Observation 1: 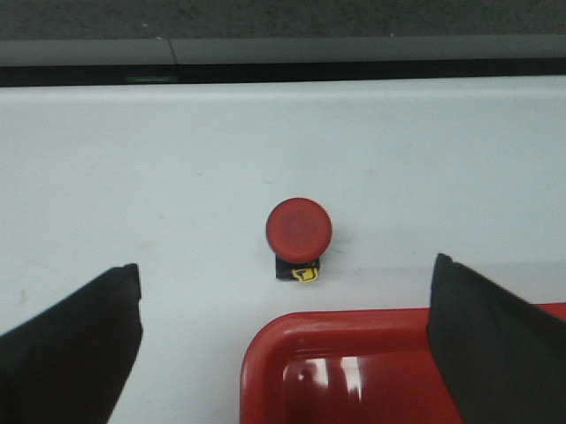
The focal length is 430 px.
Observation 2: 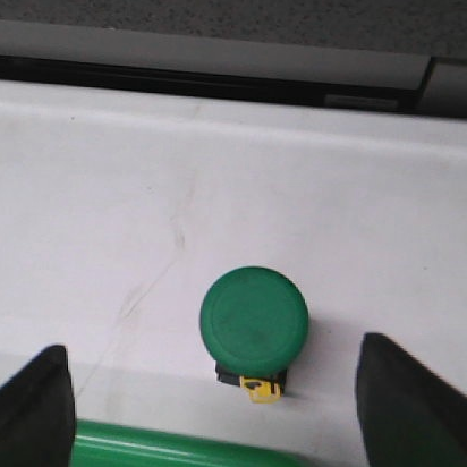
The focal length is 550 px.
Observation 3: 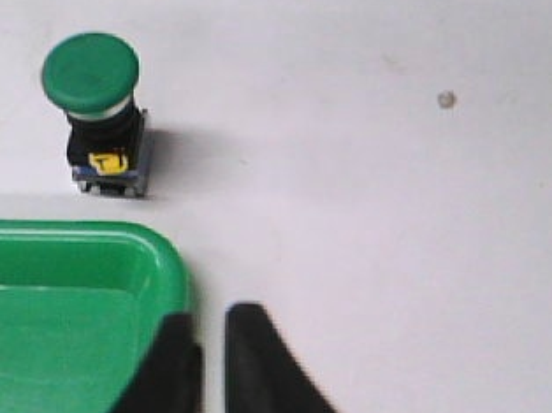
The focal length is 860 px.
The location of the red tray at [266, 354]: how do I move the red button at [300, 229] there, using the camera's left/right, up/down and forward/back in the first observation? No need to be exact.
2 centimeters to the left / 7 centimeters down / 2 centimeters forward
